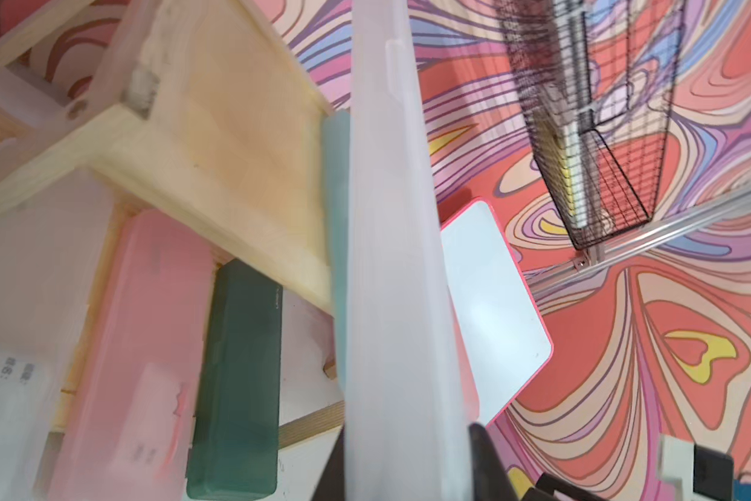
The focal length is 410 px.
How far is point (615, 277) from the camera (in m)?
0.854
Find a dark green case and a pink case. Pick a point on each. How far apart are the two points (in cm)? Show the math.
Dark green case: pixel (235, 435), depth ~ 32.5 cm
Pink case: pixel (118, 477), depth ~ 24.6 cm
Offset across the image ~ 3.8 cm
Depth offset = 32.5 - 24.6 = 7.9 cm
Distance = sqrt(offset across the image**2 + depth offset**2) = sqrt(3.8**2 + 7.9**2) = 8.8 cm
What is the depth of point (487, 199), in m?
0.676
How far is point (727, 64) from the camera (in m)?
0.588
